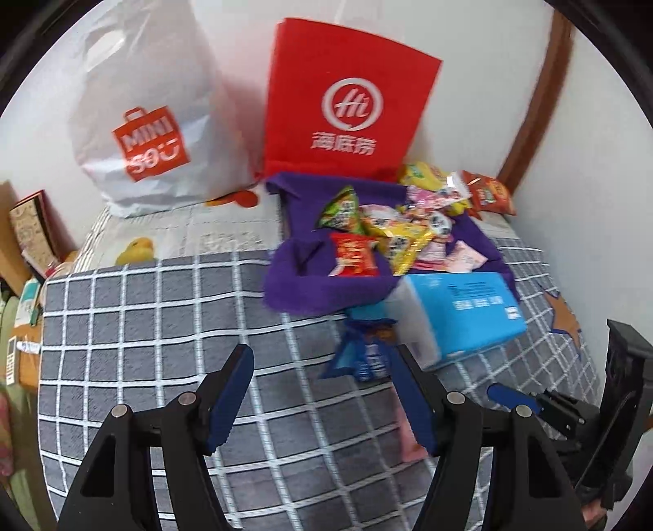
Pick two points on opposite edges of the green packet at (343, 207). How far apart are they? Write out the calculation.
True span ≈ 5.5 cm
Edge pixels: (340, 230), (347, 185)
Apparent span = √((347 − 340)² + (230 − 185)²) = 46 px
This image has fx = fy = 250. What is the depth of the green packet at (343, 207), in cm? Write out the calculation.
Depth = focal length × true span / apparent span = 250 × 5.5 / 46 = 29.9 cm
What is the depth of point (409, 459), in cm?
16.3
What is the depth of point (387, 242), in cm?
28.7
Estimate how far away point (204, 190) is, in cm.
30.9
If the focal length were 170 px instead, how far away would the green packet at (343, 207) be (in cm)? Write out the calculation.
Depth = focal length × true span / apparent span = 170 × 5.5 / 46 = 20.3 cm
